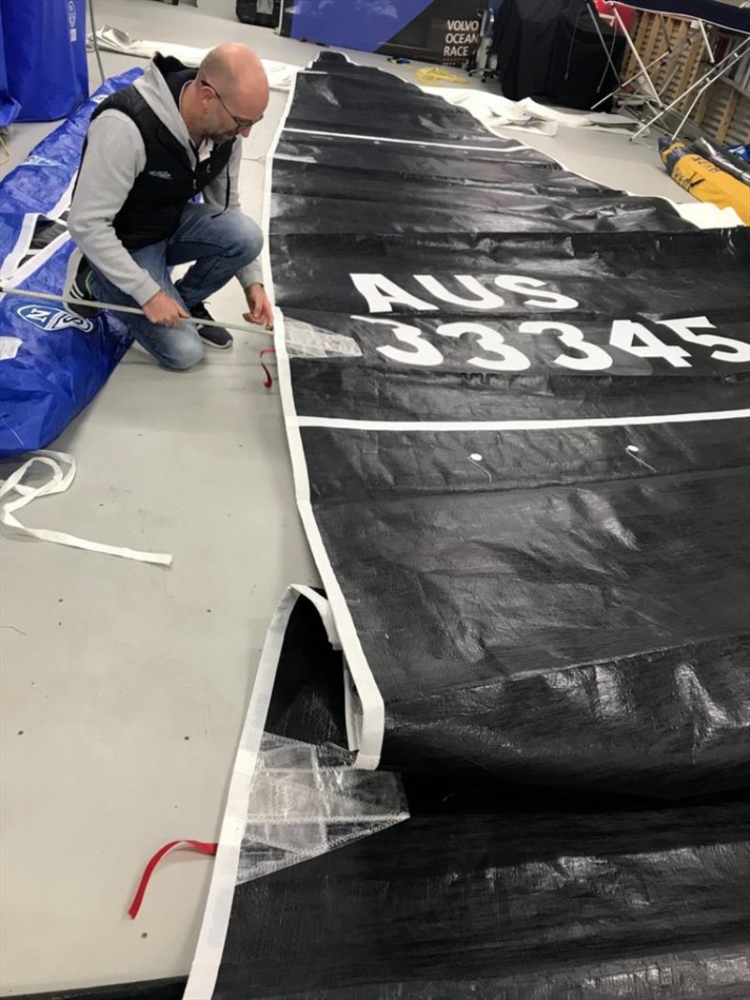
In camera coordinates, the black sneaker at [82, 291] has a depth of 11 feet.
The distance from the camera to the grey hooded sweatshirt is 10 feet.
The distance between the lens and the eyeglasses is 10 feet.
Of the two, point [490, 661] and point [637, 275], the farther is point [637, 275].
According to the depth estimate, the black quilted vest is 10 feet from the camera.
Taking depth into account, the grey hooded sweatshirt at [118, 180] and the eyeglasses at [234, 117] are 1 foot apart.
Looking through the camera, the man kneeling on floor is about 11 feet away.
